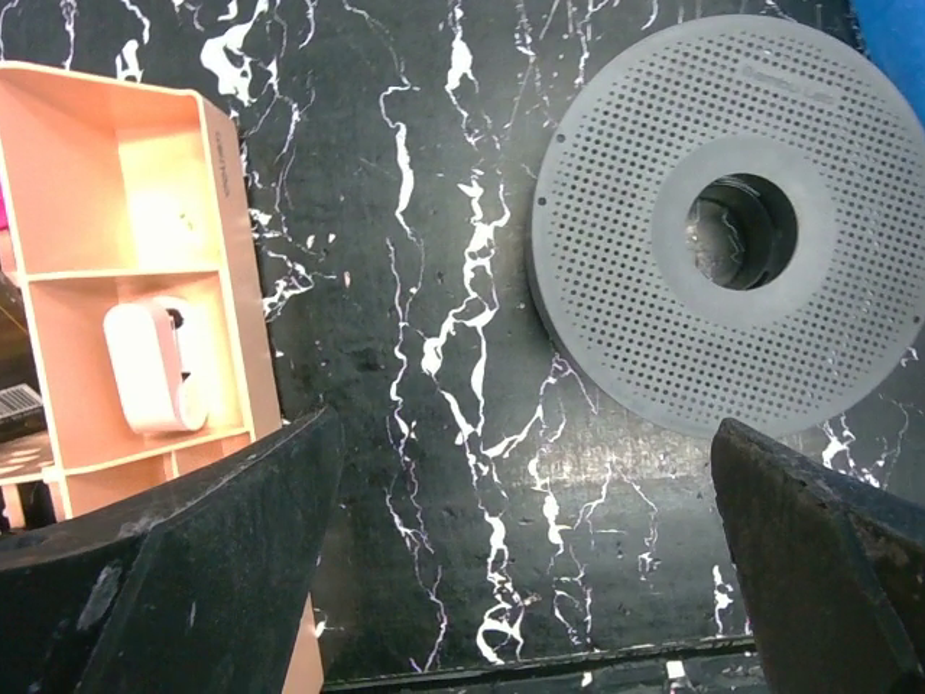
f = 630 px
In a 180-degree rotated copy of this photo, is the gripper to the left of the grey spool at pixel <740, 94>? No.
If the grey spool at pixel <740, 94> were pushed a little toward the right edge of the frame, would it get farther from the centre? Yes.
